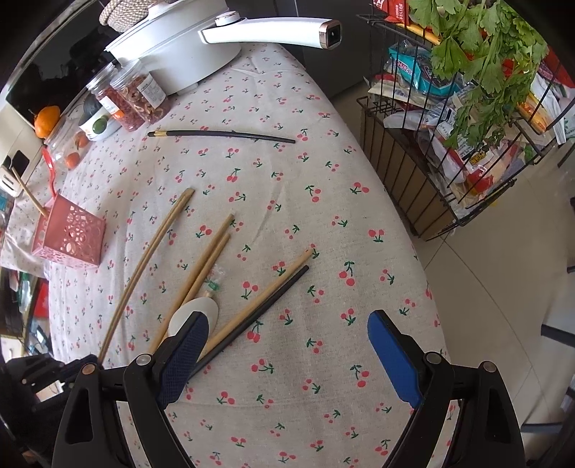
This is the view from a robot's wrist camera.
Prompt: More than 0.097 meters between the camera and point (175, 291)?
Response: Yes.

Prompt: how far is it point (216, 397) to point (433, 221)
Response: 0.413 meters.

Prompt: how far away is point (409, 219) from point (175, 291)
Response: 0.463 meters.

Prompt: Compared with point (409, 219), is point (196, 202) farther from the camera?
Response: No.

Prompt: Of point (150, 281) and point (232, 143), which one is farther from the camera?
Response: Point (232, 143).

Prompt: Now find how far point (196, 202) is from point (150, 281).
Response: 0.098 meters.

